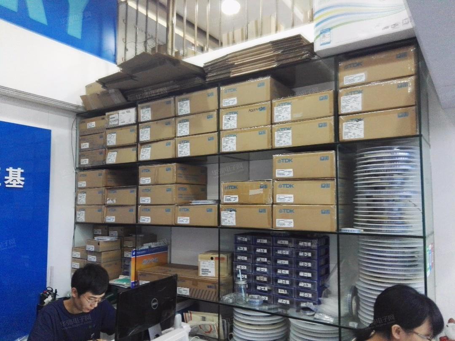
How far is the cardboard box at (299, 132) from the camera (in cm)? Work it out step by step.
Edges: (271, 136), (334, 129)
Real size ≈ 36.8 cm
Size in the image = √((334 − 271)² + (136 − 129)²) = 63 px
Focal length ≈ 370 px
Distance = focal length × real size ÷ size in the image = 370 × 36.8 ÷ 63 = 216.1 cm
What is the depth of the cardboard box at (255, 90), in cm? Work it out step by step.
Edges: (219, 103), (291, 89)
Real size ≈ 47.1 cm
Size in the image = √((291 − 219)² + (103 − 89)²) = 73 px
Distance = focal length × real size ÷ size in the image = 370 × 47.1 ÷ 73 = 238.7 cm
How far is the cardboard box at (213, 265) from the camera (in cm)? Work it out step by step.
Edges: (198, 264), (232, 264)
Real size ≈ 23.1 cm
Size in the image = 232 − 198 = 34 px
Distance = focal length × real size ÷ size in the image = 370 × 23.1 ÷ 34 = 251.4 cm
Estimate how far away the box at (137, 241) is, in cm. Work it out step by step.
Edges: (122, 243), (156, 236)
Real size ≈ 28.2 cm
Size in the image = √((156 − 122)² + (243 − 236)²) = 35 px
Distance = focal length × real size ÷ size in the image = 370 × 28.2 ÷ 35 = 298.1 cm
